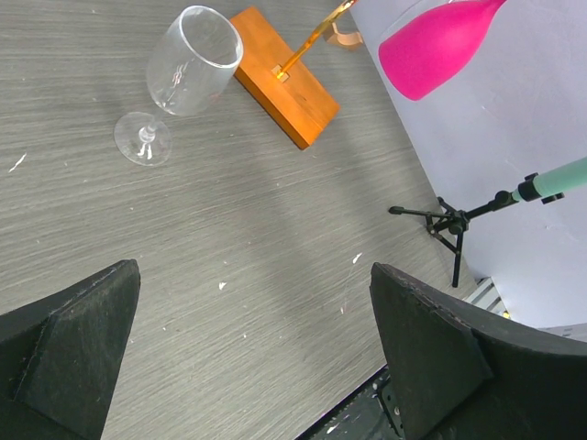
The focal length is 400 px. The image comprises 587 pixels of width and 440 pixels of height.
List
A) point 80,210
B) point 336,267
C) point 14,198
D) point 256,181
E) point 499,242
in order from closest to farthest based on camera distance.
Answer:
1. point 14,198
2. point 80,210
3. point 256,181
4. point 336,267
5. point 499,242

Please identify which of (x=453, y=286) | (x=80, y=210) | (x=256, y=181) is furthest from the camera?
(x=453, y=286)

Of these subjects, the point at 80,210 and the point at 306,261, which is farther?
the point at 306,261

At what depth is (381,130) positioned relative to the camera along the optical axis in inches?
29.72

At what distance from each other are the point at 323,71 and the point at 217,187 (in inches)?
13.55

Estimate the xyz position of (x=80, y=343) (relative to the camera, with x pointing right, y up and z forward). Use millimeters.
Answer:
(-54, -31, 96)

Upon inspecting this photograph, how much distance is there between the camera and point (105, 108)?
42.8 cm

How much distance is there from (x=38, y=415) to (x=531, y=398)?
0.092 meters

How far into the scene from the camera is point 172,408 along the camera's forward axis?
1.227 feet

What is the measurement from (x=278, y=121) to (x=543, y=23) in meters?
0.445

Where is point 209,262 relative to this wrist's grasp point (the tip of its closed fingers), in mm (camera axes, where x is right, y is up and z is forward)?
(-81, -30, 300)

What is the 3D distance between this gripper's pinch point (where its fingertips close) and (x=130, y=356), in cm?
28.1

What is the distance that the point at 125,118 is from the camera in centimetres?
44.0

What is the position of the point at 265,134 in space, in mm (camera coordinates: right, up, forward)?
(-41, 123, 568)

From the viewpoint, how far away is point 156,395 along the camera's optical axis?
36.8 centimetres

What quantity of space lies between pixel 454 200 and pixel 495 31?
303mm

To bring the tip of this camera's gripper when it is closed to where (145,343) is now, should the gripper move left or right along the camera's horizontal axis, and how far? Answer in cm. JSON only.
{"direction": "left", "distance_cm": 13.0}

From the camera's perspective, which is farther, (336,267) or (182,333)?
(336,267)

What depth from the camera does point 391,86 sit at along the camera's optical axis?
0.820 m

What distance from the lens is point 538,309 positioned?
77.2 cm

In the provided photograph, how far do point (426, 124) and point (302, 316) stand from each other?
50.4cm

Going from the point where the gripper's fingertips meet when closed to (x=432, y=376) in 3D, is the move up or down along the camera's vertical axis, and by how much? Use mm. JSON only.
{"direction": "down", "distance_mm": 19}

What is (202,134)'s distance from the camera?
0.500 meters

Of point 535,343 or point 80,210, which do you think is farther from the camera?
point 80,210

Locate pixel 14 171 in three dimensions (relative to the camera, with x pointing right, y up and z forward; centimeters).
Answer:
(-26.4, 4.6, 35.1)

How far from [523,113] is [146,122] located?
61.1 cm

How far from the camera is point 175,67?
1.033 ft
